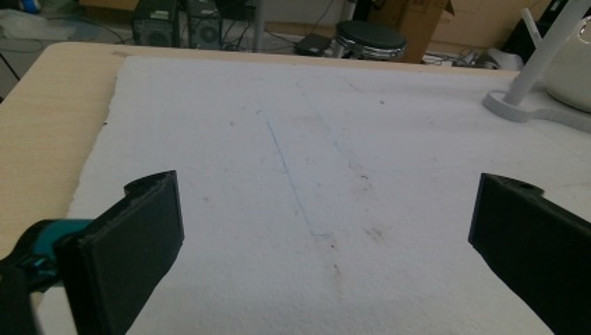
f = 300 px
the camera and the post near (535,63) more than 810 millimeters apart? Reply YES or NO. NO
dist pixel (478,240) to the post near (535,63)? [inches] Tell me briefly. Measured point to point, pixel (478,240) and the post near (535,63) are 15.0 inches apart.
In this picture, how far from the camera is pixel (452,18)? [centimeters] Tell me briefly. Seen from the camera, pixel (452,18) lies at a depth of 244.3 centimeters.
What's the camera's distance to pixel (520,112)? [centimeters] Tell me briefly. The depth of pixel (520,112) is 37.7 centimeters.
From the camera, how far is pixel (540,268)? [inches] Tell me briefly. Pixel (540,268) has a depth from the camera of 2.8 inches.
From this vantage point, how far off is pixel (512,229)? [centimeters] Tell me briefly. The estimated depth of pixel (512,229) from the camera is 7.8 centimeters.
